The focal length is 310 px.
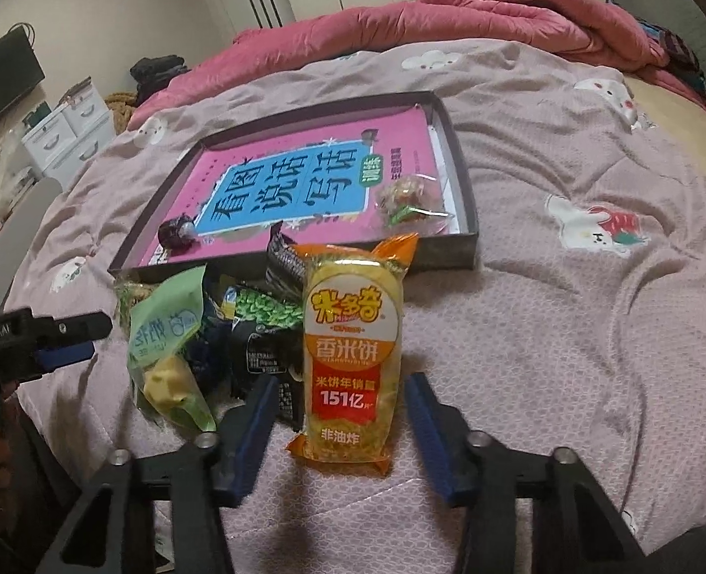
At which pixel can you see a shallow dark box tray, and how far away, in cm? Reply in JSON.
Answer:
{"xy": [468, 211], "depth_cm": 17.3}

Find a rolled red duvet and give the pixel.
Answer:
(473,16)

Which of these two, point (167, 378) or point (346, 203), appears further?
point (346, 203)

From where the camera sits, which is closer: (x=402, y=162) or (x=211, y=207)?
(x=402, y=162)

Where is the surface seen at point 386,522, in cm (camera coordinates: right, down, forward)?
(1.5, 10.2, 10.4)

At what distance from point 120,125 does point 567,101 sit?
72.97 inches

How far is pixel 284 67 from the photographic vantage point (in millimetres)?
573

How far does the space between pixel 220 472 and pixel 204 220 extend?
25.9 centimetres

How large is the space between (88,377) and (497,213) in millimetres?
361

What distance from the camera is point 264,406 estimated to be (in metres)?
0.094

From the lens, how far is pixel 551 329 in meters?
0.135

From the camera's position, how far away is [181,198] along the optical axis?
0.306 m

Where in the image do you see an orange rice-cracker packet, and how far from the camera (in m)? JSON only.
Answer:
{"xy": [350, 361], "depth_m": 0.112}

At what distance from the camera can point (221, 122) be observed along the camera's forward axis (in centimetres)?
39.7

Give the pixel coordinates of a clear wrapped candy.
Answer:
(410,206)

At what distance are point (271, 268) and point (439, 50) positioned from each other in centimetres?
48.0

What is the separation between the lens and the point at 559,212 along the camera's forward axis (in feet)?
0.610

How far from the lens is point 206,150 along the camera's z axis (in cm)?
35.1

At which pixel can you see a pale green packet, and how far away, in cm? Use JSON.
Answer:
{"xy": [167, 336], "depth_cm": 13.8}

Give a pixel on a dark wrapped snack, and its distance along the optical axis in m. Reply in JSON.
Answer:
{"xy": [176, 234], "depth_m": 0.234}

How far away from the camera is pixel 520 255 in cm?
16.5

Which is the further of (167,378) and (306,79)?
(306,79)

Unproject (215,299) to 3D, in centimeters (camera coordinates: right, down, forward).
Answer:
(-9.3, 0.8, 19.4)
